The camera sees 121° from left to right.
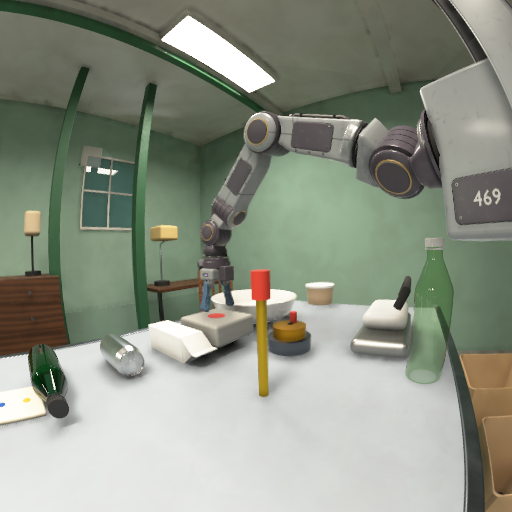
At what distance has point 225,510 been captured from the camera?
0.420ft

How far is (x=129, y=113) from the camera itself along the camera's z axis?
8.287 feet

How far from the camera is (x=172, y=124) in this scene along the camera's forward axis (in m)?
3.032

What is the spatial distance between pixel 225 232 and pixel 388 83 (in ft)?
8.796

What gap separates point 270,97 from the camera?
8.349ft

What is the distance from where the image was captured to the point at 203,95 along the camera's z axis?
2.420 m

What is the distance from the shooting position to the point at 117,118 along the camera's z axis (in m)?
2.572

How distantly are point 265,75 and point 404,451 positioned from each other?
108.60 inches

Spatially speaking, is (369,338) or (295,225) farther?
(295,225)

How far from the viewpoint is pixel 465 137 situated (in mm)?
176

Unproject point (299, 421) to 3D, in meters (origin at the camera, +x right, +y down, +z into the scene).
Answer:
(0.058, 0.220, 0.267)

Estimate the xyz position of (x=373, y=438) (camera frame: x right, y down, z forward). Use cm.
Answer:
(14.1, 21.8, 20.8)

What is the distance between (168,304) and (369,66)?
3976 millimetres

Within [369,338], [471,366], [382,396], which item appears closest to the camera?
[382,396]

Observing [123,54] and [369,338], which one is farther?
[123,54]

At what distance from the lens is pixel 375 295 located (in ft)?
7.691

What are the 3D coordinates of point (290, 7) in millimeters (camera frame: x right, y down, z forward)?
(268, -1930, 1157)

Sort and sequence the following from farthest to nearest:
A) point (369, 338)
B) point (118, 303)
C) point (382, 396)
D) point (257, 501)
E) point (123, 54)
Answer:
point (118, 303), point (123, 54), point (369, 338), point (382, 396), point (257, 501)

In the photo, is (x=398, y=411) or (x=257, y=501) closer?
(x=257, y=501)

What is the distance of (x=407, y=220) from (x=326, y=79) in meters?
1.772

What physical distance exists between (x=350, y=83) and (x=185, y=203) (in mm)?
2919

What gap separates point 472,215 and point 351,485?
303mm

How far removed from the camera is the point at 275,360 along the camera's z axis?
1.544 feet
